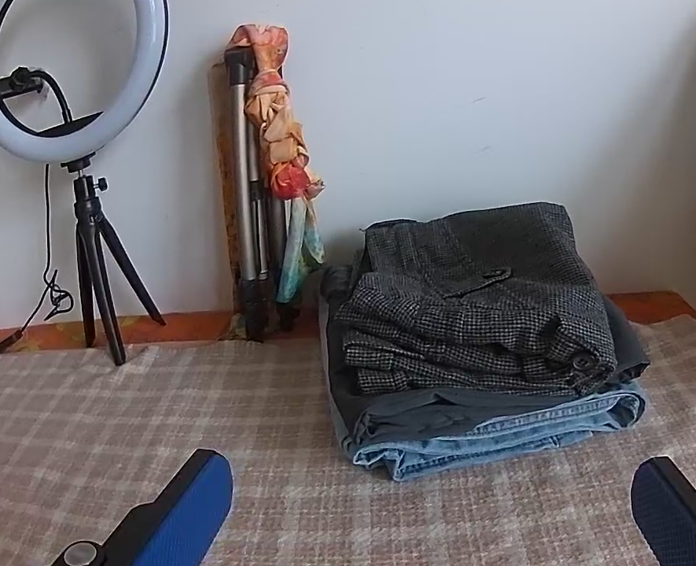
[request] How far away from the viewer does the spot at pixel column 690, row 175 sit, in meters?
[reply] Estimated at 0.445 meters.
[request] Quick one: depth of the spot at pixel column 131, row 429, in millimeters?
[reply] 420 millimeters, roughly.
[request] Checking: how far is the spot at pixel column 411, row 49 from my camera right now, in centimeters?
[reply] 42.7 centimeters, roughly.
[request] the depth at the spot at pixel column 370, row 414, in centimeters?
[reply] Its depth is about 29.5 centimeters.
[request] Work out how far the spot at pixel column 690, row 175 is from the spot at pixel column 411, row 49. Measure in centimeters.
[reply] Estimated: 34.5 centimeters.
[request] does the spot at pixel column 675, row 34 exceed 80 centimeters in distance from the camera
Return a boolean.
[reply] False
